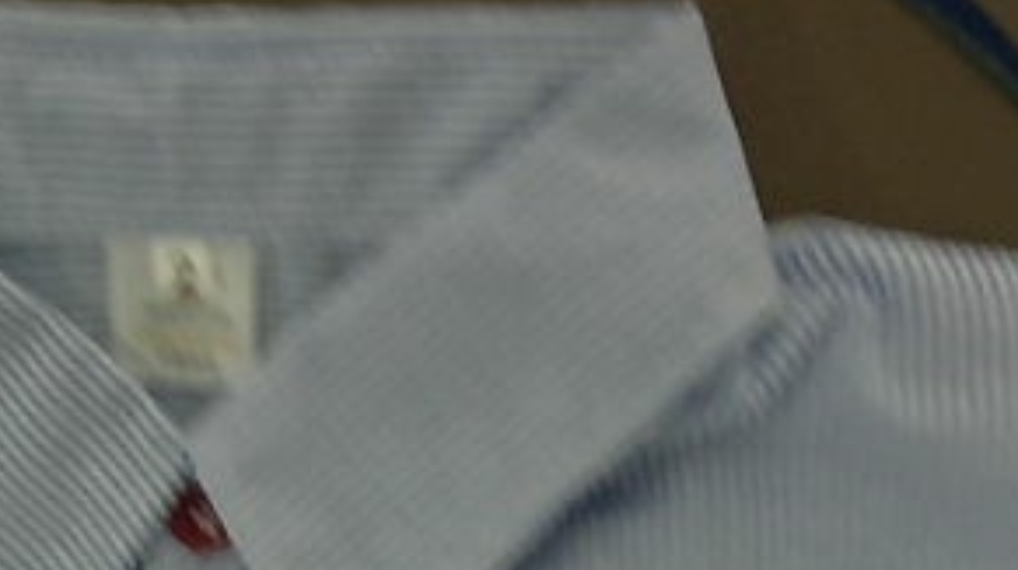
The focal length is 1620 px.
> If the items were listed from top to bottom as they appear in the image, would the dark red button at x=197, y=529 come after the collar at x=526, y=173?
yes
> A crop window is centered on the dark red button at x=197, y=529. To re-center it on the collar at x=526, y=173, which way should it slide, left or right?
right
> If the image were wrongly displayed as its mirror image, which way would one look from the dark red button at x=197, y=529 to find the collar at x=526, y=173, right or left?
left
